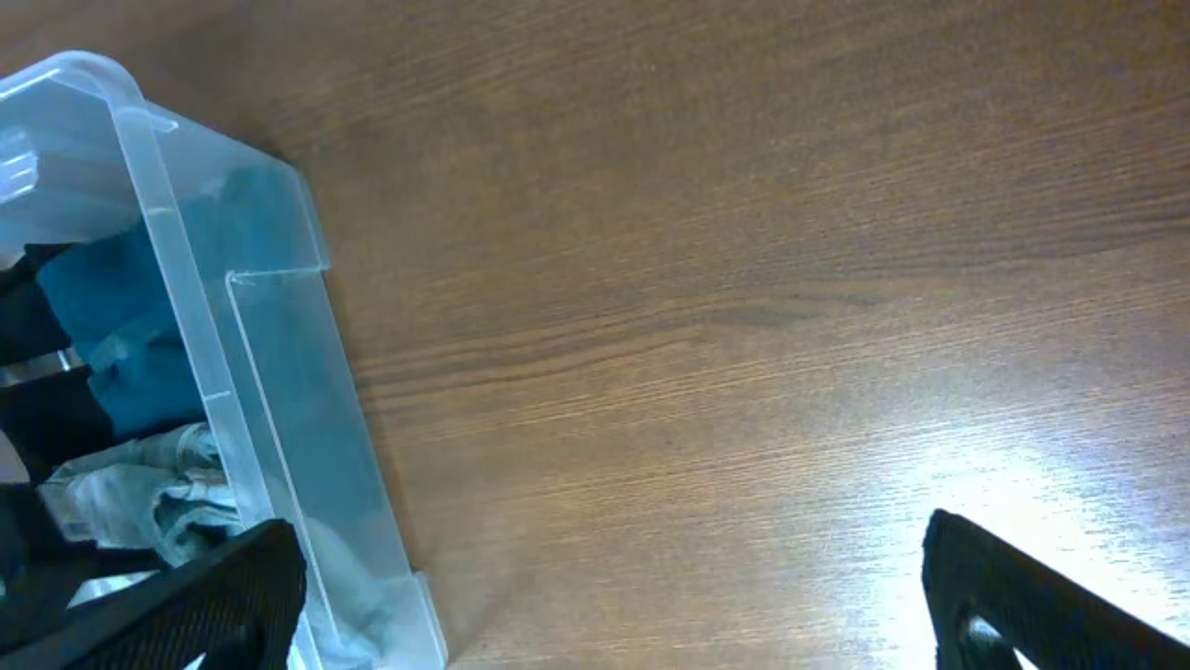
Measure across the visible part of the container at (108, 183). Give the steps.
Actual size ≈ 35.2 cm
Opposite edges: (41, 63), (435, 612)
Apparent size = sqrt((435 - 41)^2 + (612 - 63)^2) = 676 px
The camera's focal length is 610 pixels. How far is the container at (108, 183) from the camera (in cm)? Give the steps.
Depth = focal length * actual size / apparent size = 610 * 35.2 / 676 = 31.8 cm
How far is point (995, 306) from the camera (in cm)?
31.9
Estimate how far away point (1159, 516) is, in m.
0.313
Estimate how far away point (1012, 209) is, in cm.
31.3
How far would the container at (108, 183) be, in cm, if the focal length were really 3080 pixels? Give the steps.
Depth = focal length * actual size / apparent size = 3080 * 35.2 / 676 = 160.4 cm
